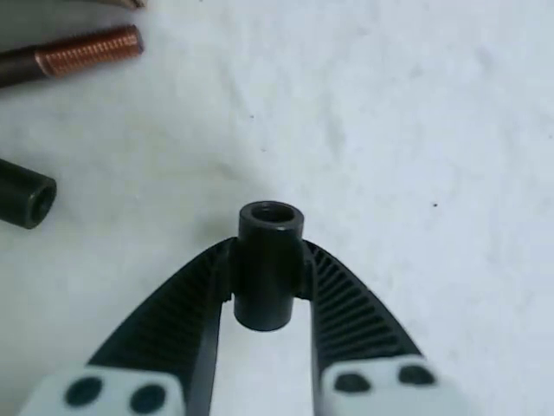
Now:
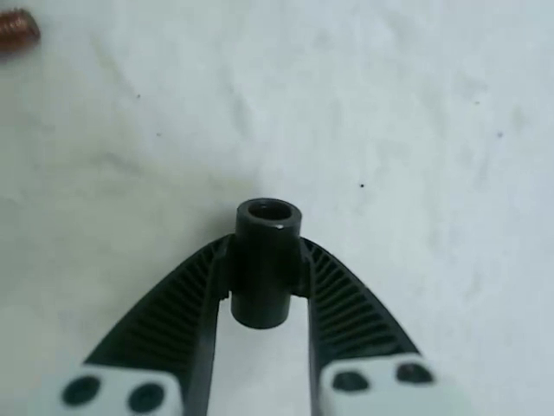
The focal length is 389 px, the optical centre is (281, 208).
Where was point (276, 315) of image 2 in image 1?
moved
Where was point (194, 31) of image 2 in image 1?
[297, 53]
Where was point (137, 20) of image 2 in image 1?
[248, 41]
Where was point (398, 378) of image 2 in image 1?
on the gripper
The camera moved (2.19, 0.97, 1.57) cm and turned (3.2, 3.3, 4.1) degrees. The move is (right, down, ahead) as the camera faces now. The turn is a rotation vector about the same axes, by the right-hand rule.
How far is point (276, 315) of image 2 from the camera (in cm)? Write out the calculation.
Match in image 1: it moved, so can't triangulate
Estimated depth: about 12.9 cm
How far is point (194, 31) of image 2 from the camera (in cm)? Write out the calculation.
Match in image 1: (297, 53)
Lens distortion: small
Without the rotation = (297, 53) rotated by (-3.2, -3.3, -4.1) degrees = (264, 78)
Shift in x = 264 - 194 = 70 px
Pixels from centre = 264 - 281 = -17 px
Depth = (focal length * move right - pixels from centre * move ahead) / shift = (389 * 2.19 - (-17) * 1.57) / 70 = (851.91 - (-26.69)) / 70 = 878.6 / 70 = 12.6 cm
